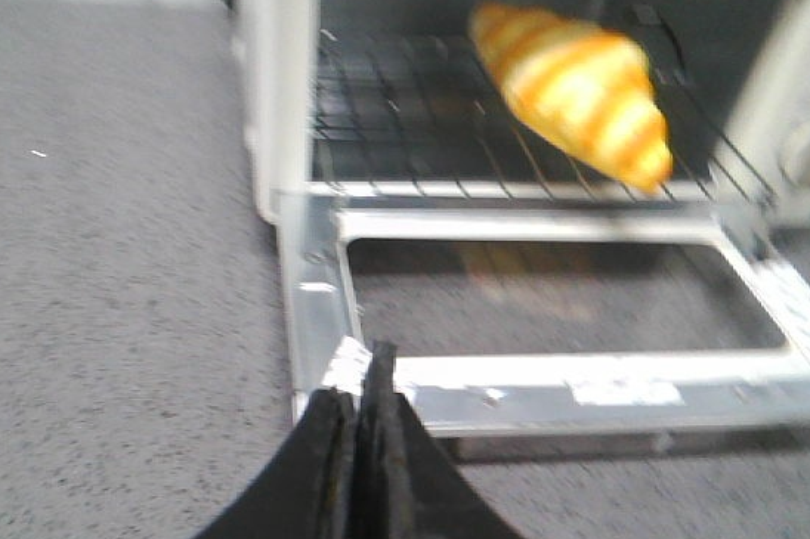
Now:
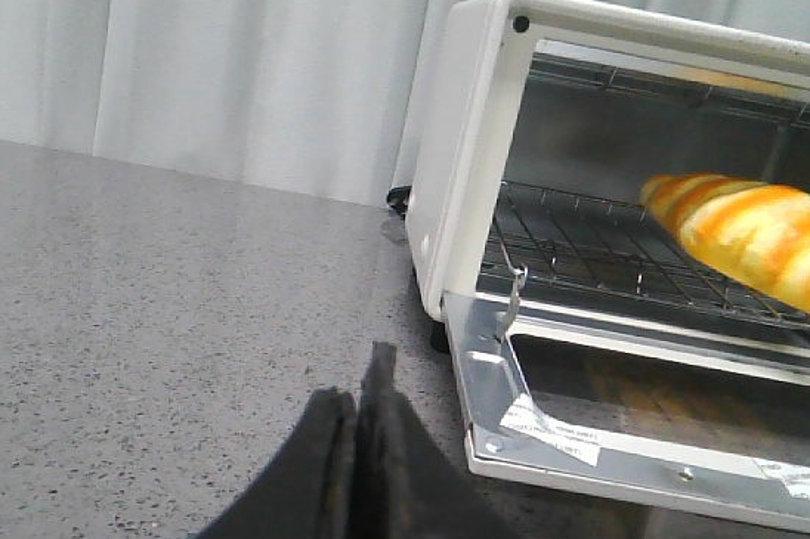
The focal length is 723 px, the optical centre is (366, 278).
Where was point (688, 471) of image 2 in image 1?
[491, 394]
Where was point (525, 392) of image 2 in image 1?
[350, 331]
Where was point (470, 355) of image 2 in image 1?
[301, 287]
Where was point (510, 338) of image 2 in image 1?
[345, 248]
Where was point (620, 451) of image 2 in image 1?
[434, 386]
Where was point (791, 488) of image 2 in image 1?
[579, 394]
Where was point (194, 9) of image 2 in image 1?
out of view
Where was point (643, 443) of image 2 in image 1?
[457, 365]
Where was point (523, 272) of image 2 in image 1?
[346, 183]
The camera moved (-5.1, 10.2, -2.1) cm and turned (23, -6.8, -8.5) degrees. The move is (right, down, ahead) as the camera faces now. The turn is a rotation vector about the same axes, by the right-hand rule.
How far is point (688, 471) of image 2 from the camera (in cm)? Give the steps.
Same point in image 1: (491, 394)
Lens distortion: small
Without the rotation = (491, 394) rotated by (-23, 6.8, 8.5) degrees = (566, 770)
Parallax in y = 770 − 471 = 299 px
Pixels from centre = 770 − 278 = 492 px
Depth = (focal length × move down − pixels from centre × move ahead) / parallax = (723 × 10.2 − 492 × (-2.1)) / 299 = (7374.6 − (-1033.2)) / 299 = 8407.8 / 299 = 28.1 cm
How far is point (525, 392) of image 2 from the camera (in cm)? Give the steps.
Same point in image 1: (350, 331)
Lens distortion: small
Without the rotation = (350, 331) rotated by (-23, 6.8, 8.5) degrees = (408, 653)
Parallax in y = 653 − 392 = 261 px
Pixels from centre = 653 − 278 = 375 px
Depth = (focal length × move down − pixels from centre × move ahead) / parallax = (723 × 10.2 − 375 × (-2.1)) / 261 = (7374.6 − (-787.5)) / 261 = 8162.1 / 261 = 31.3 cm
